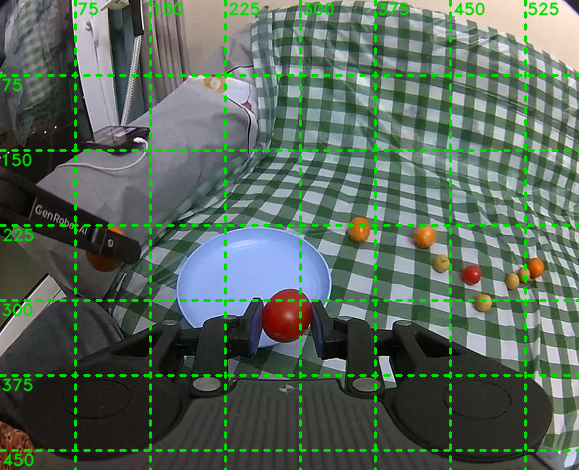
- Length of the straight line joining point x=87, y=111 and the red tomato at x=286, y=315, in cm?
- around 122.4 cm
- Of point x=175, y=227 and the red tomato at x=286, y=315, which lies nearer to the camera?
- the red tomato at x=286, y=315
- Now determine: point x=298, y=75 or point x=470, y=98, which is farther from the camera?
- point x=298, y=75
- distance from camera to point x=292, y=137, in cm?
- around 65.7 cm
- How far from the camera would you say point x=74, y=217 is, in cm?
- around 9.6 cm
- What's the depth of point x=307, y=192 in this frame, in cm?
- around 52.2 cm
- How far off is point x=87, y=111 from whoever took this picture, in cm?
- around 80.3 cm
